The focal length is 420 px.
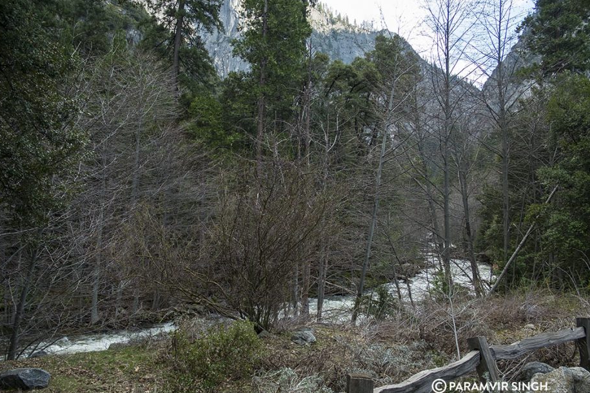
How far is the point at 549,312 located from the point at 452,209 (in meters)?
5.63

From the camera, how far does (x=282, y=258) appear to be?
764 cm

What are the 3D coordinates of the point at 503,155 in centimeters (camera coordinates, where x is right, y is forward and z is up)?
(634, 1297, 125)

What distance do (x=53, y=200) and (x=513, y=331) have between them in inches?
307

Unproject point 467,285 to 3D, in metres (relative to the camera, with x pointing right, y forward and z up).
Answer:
(5.44, 13.40, -2.79)

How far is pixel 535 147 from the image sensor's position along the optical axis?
48.7ft

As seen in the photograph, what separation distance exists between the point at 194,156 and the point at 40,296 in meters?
8.22

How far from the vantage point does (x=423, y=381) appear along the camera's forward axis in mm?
3543

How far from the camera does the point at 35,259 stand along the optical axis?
26.5 feet

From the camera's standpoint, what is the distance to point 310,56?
1374 cm

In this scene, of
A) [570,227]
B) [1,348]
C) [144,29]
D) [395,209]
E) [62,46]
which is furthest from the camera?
[144,29]

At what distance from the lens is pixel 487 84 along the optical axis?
42.3ft

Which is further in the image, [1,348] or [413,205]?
[413,205]

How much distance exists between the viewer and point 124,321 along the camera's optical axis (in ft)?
41.6

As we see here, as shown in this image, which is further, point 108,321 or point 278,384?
point 108,321

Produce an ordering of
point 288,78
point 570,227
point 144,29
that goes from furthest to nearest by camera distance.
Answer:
1. point 144,29
2. point 288,78
3. point 570,227

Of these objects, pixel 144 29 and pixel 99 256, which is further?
pixel 144 29

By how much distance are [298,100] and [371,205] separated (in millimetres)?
5645

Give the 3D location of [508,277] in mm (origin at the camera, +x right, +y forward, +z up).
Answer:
(7339, 14644, -2784)

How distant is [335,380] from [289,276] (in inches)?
119

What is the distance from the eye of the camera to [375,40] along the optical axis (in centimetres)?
2403

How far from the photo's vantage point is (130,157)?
1463 cm

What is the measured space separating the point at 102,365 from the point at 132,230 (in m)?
2.70
